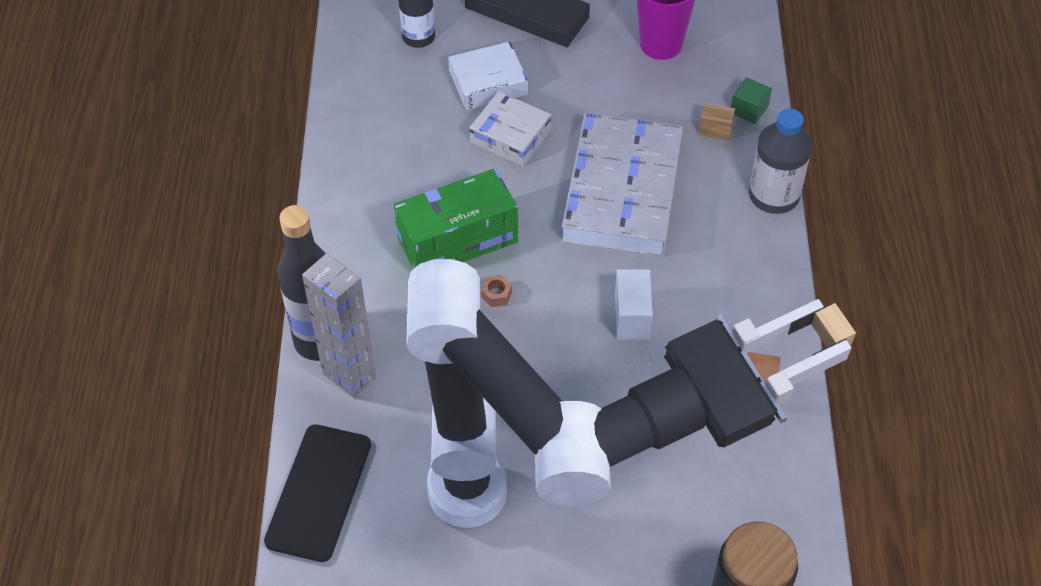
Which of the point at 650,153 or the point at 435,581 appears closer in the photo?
the point at 435,581

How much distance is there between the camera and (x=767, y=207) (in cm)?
186.6

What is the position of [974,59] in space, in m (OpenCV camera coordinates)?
(0.909, -0.467, 3.063)

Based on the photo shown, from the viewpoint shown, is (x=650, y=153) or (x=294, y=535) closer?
(x=294, y=535)

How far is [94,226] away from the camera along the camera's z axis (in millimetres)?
2833

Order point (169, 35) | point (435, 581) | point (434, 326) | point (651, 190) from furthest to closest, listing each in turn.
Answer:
point (169, 35) → point (651, 190) → point (435, 581) → point (434, 326)

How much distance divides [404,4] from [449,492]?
2.270ft

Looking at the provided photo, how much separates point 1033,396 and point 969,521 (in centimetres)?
27.8

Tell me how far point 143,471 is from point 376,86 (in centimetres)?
90.0

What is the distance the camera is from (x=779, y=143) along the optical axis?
1.787m

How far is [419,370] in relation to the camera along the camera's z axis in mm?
1746

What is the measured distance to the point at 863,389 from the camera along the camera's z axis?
2626mm

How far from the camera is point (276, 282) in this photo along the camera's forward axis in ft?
9.049

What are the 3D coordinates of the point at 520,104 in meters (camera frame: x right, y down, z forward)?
(0.000, -0.238, 1.935)

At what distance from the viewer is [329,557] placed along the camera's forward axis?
5.273ft

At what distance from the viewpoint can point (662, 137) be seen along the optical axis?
1.903 metres

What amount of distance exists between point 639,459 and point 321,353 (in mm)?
371
